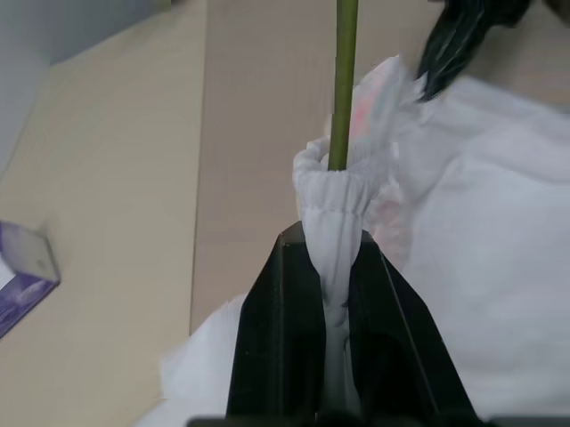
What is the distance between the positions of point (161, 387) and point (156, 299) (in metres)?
0.078

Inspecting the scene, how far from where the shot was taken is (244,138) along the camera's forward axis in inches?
14.87

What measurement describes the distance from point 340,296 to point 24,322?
0.444 metres

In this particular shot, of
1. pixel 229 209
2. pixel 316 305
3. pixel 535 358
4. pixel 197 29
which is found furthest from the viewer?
pixel 197 29

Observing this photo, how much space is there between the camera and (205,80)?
464mm

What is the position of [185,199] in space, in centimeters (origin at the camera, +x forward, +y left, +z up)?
(36.9, 10.3, 1.7)

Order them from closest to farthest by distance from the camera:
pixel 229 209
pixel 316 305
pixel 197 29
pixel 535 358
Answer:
1. pixel 316 305
2. pixel 535 358
3. pixel 229 209
4. pixel 197 29

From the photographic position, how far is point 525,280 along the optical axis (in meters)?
0.215

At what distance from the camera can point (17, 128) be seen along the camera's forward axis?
0.592 meters

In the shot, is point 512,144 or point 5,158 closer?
point 512,144

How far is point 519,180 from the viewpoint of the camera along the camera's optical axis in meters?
0.241

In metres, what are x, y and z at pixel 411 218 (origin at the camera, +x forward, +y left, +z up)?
(0.258, -0.094, -0.002)

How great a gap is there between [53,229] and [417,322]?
1.630ft

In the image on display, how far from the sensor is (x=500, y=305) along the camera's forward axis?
0.214 metres

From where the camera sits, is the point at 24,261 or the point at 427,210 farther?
the point at 24,261

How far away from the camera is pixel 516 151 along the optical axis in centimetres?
25.0

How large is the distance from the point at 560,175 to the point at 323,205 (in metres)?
0.240

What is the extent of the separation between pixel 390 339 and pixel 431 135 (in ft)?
0.851

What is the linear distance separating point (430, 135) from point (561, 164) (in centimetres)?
9.0

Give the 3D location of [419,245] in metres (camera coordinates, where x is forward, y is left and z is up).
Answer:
(0.248, -0.097, -0.021)

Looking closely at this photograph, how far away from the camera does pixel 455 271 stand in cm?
23.2

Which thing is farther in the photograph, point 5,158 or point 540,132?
point 5,158

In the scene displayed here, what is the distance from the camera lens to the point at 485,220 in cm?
24.0
